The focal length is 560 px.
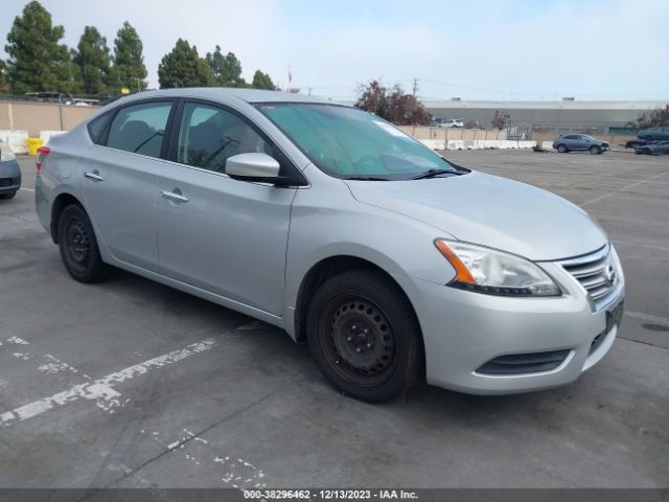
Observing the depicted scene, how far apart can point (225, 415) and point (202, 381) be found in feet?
1.42

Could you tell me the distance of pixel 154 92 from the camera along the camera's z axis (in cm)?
447

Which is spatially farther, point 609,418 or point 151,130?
point 151,130

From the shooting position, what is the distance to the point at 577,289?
2756 mm

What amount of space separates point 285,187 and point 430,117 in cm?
5867

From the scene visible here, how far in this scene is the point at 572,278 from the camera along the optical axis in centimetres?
276

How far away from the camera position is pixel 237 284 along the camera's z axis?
358 cm

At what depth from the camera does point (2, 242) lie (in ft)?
21.5

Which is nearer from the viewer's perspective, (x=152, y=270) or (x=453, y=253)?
(x=453, y=253)

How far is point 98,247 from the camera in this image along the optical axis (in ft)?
15.4

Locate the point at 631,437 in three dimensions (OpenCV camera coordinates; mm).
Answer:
(1525, 957, 2895)

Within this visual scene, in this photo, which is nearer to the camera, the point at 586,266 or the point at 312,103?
the point at 586,266

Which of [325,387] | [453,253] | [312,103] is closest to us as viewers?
[453,253]

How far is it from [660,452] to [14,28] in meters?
48.6

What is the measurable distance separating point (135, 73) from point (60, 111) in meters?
41.3

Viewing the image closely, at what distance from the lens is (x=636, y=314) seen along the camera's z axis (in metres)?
4.78

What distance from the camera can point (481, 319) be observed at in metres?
2.62

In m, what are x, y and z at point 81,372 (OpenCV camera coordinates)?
(-1.53, 0.74, 3.41)

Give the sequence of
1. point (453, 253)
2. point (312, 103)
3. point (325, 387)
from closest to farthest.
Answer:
1. point (453, 253)
2. point (325, 387)
3. point (312, 103)

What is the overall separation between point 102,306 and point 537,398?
130 inches

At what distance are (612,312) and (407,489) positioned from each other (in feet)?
4.82

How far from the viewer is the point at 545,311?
264cm

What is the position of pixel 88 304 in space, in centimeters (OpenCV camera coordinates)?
(-198, 43, 455)
